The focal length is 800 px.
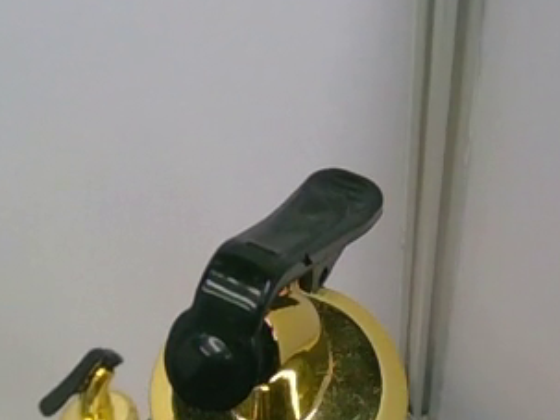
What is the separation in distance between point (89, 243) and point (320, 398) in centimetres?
43.2

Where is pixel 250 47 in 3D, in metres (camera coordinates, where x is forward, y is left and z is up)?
(0.503, 0.017, 0.098)

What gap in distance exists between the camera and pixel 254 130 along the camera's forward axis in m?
0.534

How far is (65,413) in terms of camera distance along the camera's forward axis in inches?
13.92

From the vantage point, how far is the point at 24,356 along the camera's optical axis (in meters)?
0.545

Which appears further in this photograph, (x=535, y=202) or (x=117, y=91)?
(x=535, y=202)

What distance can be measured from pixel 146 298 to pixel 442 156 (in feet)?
0.766

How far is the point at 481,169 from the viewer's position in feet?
1.852

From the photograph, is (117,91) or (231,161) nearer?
(117,91)

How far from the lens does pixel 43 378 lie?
561mm

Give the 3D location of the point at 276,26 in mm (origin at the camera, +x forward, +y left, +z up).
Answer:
(504, 2, 110)

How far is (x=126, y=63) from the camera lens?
18.69 inches

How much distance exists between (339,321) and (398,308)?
57.6 cm

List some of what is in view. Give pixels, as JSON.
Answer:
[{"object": "glass dispenser bottle", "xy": [278, 407]}]

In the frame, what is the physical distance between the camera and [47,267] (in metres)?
0.518

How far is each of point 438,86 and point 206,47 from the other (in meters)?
0.162

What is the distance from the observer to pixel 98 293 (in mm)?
546

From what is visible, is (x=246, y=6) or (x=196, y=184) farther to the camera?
(x=196, y=184)
